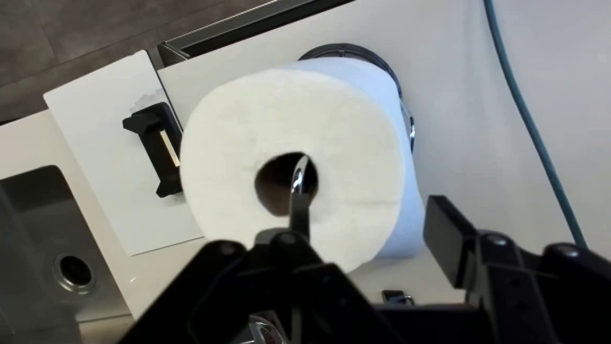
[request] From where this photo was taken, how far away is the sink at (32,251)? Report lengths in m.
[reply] I'd say 0.769 meters.
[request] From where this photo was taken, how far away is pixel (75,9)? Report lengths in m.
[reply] I'd say 1.431 meters.
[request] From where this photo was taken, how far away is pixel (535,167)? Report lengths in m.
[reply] I'd say 0.522 meters.
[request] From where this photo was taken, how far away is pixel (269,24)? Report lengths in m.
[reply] I'd say 0.545 meters.
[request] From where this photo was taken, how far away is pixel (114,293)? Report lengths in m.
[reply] I'd say 0.773 meters.
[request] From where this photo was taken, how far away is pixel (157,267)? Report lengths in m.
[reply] I'd say 0.693 meters.
